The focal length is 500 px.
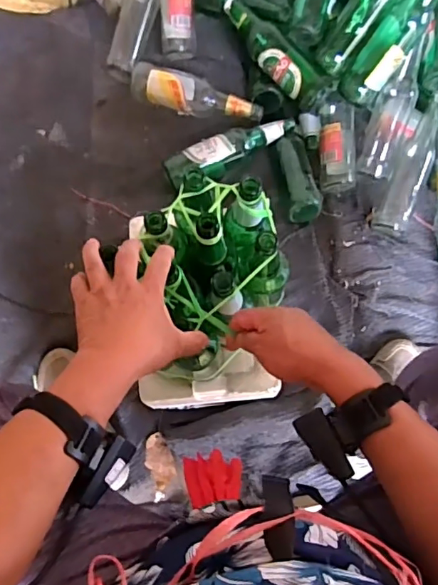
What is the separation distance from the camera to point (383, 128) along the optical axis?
1.011m

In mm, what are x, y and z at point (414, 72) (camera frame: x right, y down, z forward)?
(346, -383, 960)

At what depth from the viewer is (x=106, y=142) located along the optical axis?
1054 mm

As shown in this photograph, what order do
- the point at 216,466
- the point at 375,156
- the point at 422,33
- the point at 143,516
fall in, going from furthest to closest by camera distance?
the point at 375,156 > the point at 422,33 > the point at 216,466 > the point at 143,516

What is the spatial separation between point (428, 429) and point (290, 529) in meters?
0.164

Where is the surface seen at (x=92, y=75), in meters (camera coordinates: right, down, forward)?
(-0.261, -0.438, 1.101)

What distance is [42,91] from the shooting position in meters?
1.089

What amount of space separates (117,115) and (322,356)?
796 mm

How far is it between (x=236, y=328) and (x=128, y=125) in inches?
26.06

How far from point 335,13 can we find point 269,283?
1.900 feet

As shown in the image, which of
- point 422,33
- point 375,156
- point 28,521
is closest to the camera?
point 28,521

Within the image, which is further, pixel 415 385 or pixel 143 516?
pixel 415 385

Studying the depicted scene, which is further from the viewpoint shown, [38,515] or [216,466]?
[216,466]

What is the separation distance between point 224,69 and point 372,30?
1.004 ft

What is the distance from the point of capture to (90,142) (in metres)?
1.055

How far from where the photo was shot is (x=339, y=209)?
1042 mm

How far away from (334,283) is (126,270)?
1.786 feet

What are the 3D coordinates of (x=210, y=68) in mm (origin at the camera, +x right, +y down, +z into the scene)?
(-18, -456, 1120)

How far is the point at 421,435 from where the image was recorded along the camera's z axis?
41.4 centimetres

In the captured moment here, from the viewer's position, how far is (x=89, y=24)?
3.707 ft

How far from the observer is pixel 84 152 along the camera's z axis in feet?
3.435

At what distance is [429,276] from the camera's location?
97.2 cm

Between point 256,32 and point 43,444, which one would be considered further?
point 256,32
